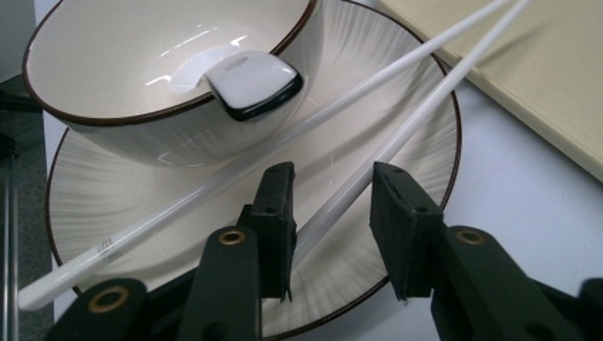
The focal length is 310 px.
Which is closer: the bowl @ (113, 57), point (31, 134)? the bowl @ (113, 57)
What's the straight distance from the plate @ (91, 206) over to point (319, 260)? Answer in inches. 4.3 inches
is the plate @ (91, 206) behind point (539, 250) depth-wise yes
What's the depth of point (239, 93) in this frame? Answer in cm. 6.5 centimetres
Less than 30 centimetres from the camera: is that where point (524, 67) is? yes
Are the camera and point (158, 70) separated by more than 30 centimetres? no
